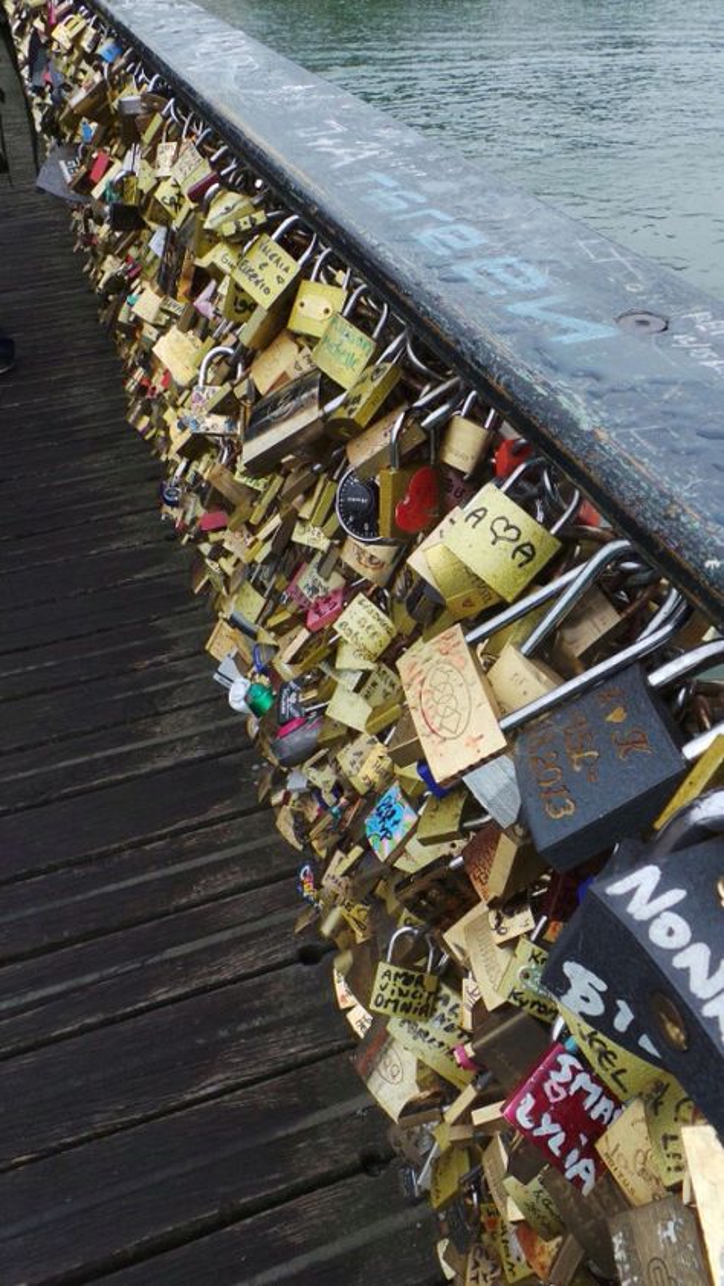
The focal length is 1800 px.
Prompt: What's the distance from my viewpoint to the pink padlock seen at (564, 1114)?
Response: about 27.1 inches

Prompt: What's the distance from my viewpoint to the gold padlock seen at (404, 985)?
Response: about 33.7 inches

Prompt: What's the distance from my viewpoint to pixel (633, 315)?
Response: about 27.5 inches

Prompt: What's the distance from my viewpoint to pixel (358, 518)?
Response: about 33.4 inches

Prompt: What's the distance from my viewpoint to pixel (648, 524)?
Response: about 23.0 inches

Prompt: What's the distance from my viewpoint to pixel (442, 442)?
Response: about 31.0 inches

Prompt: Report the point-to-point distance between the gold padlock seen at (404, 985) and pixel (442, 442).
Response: about 10.2 inches

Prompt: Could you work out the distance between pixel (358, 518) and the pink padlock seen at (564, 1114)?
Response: about 11.7 inches

